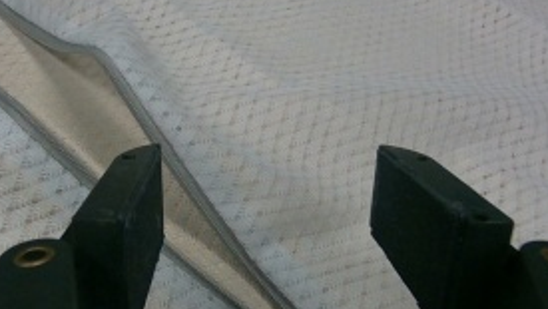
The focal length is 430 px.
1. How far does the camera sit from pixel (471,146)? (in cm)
Approximately 19.1 cm
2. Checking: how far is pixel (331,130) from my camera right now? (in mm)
Approximately 180 mm
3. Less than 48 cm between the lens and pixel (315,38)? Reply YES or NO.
YES
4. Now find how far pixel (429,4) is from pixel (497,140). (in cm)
Approximately 10.2 cm
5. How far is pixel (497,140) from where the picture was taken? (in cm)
Approximately 19.5 cm
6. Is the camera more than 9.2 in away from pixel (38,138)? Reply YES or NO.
NO
